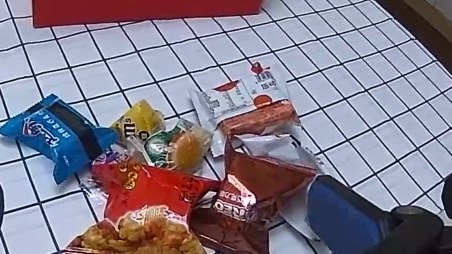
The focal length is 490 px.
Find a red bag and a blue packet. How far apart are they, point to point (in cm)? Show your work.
Red bag: pixel (145, 220), depth ≈ 31.2 cm
Blue packet: pixel (57, 135), depth ≈ 37.9 cm
Offset across the image ≈ 8.5 cm
Depth offset = 37.9 - 31.2 = 6.7 cm
Total distance = √(offset across the image² + depth offset²) = √(8.5² + 6.7²) = 10.8 cm
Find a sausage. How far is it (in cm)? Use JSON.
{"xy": [247, 109], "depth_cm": 43.5}
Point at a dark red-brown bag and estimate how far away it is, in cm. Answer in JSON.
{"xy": [249, 202], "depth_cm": 33.9}
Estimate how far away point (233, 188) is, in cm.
34.6
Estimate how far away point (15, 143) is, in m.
0.409
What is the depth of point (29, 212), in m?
0.364
